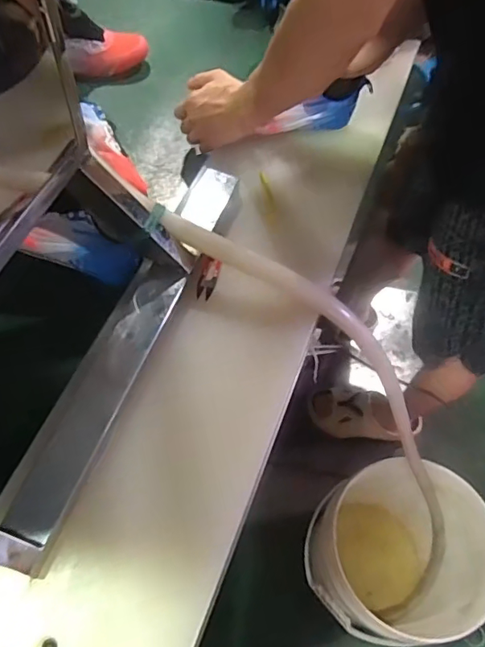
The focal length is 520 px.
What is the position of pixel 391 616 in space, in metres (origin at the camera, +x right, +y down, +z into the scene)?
(0.332, 0.655, 1.155)

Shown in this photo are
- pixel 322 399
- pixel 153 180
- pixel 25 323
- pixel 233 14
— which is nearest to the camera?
pixel 25 323

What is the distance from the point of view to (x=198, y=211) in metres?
0.708

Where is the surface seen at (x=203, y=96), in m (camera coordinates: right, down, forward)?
(-0.057, -0.330, 0.766)

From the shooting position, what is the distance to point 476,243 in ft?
2.385

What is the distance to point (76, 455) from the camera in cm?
56.0

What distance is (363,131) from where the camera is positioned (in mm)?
829

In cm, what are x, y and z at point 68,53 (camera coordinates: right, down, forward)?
(-29.2, -45.3, 88.2)

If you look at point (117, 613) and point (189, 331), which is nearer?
point (117, 613)

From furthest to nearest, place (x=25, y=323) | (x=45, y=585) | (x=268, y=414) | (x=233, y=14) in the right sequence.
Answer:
(x=233, y=14)
(x=25, y=323)
(x=268, y=414)
(x=45, y=585)

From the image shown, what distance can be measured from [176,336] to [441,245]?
1.383ft

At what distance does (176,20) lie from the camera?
1.039m

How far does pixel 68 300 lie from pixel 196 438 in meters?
0.301

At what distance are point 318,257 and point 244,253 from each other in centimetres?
11.9

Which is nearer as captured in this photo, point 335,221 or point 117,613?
point 117,613

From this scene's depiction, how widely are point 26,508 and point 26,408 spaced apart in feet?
0.691

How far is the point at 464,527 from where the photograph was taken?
100.6cm

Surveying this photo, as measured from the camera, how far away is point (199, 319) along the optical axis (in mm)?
654

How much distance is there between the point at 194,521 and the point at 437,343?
0.611 metres

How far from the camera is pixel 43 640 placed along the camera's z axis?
18.91 inches

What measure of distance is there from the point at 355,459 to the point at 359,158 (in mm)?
841

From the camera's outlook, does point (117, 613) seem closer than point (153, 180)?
Yes

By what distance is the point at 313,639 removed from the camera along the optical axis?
1116 millimetres
